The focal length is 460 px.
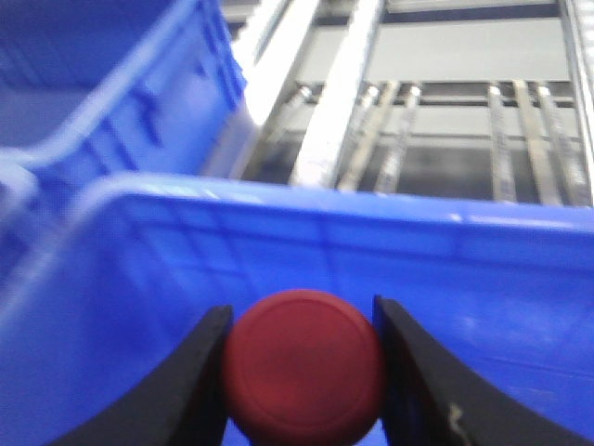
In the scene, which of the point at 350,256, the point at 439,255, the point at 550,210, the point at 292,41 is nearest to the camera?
the point at 550,210

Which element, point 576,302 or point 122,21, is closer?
point 576,302

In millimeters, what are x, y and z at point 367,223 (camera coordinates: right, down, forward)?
(38, 6, 239)

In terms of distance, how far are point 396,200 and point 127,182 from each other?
0.161 meters

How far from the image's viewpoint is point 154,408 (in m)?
0.071

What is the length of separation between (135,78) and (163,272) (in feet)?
0.539

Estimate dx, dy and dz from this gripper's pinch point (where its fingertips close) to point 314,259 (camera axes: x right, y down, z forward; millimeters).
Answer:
(9, -3, 162)

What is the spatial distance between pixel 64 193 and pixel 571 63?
0.596 meters

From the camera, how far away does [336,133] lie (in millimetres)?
528

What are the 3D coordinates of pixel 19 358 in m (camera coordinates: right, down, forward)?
(-0.136, 0.072, 0.228)

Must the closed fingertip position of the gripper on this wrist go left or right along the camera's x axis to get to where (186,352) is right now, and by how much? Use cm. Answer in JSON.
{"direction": "left", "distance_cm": 2.4}

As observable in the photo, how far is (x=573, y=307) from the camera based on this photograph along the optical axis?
0.248 meters

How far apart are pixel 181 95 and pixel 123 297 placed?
228mm

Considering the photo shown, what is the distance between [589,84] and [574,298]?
0.391m

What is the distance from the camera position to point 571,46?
1.937 ft

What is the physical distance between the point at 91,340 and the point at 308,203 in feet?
0.513

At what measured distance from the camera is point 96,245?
27.3 cm

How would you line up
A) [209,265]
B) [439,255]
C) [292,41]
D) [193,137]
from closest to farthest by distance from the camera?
[439,255] < [209,265] < [193,137] < [292,41]

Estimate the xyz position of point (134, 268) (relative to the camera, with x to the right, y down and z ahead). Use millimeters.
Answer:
(-107, 38, 307)

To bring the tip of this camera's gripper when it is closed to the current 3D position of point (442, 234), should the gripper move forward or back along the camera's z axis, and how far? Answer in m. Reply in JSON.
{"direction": "forward", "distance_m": 0.113}

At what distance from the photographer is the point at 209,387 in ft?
0.284

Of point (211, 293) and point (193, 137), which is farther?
point (193, 137)

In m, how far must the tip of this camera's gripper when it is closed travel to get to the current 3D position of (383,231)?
0.133

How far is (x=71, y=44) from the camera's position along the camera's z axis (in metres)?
0.631

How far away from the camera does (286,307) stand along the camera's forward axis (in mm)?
113

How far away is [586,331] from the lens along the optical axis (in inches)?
10.37
